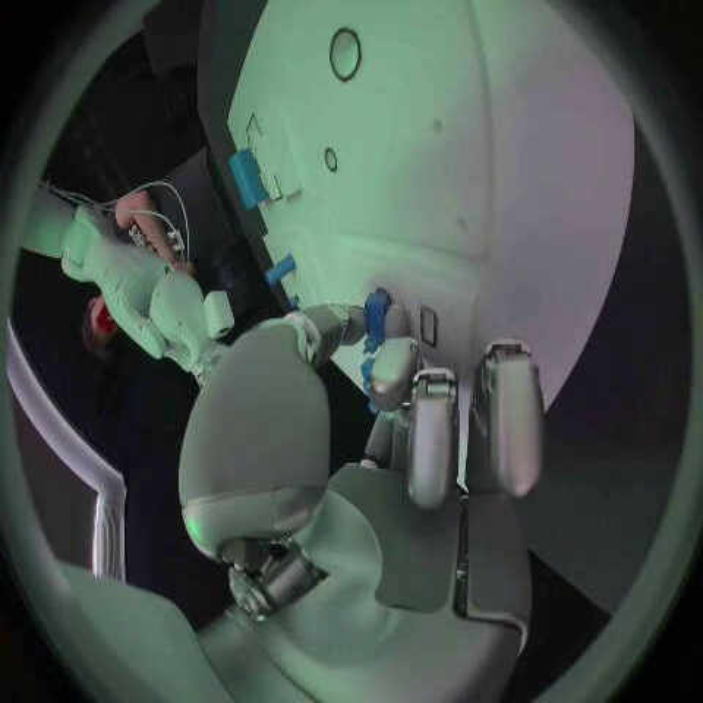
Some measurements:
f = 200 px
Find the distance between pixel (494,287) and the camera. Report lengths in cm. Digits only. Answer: 6.9
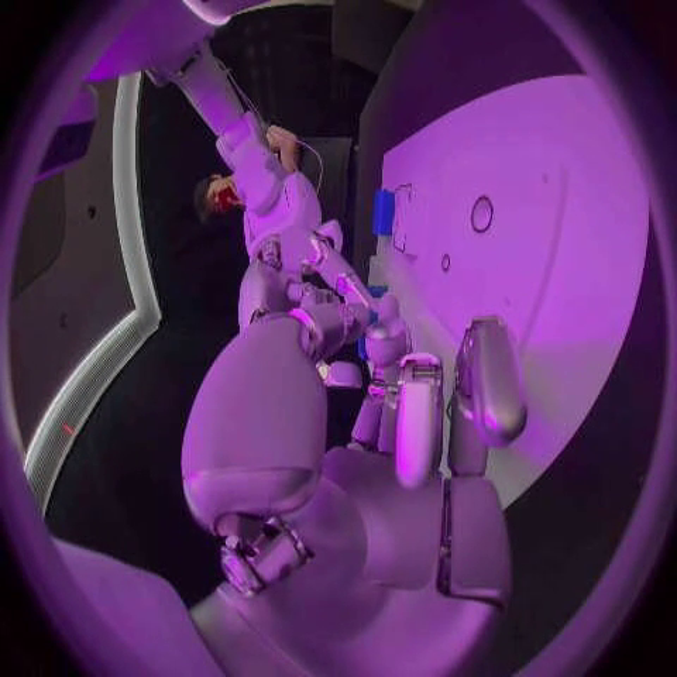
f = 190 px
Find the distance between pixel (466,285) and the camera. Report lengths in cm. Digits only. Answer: 12.8
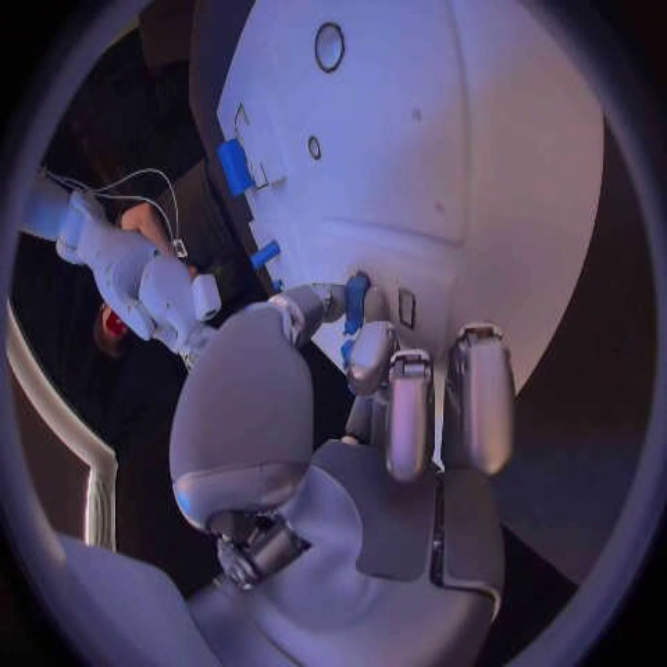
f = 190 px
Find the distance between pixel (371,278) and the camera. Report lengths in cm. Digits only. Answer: 12.8
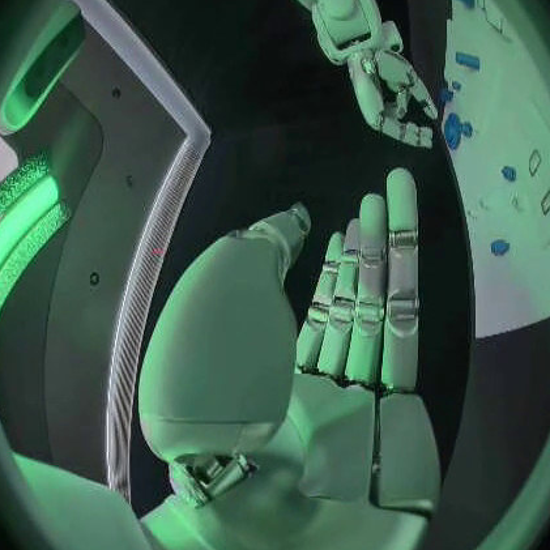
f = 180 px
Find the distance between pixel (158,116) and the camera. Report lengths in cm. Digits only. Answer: 124.1
